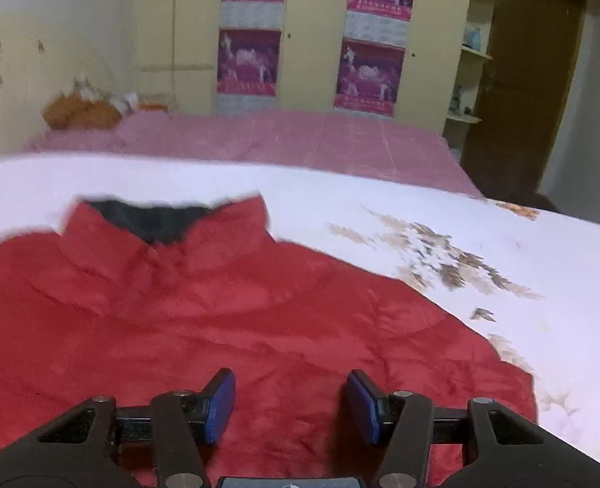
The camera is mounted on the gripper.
1. What's the distance to the point at (x=208, y=54) from the camera position? A rough figure will do.
2.0 metres.
2. What is the distance between the camera and the point at (x=295, y=210)? A rough figure will do.
0.4 metres.
3. What is the range offset of the point at (x=267, y=58) behind the point at (x=73, y=65)? A rough figure will do.
0.6 metres.
4. Work out whether the point at (x=551, y=117) or the point at (x=117, y=41) is the more distant one.
The point at (x=551, y=117).
5. Find the depth of the point at (x=508, y=154). A rough figure will do.
2.5 metres.
6. Can you estimate how far the point at (x=208, y=54) is from the point at (x=73, y=65)? A rough figure will do.
0.8 metres.
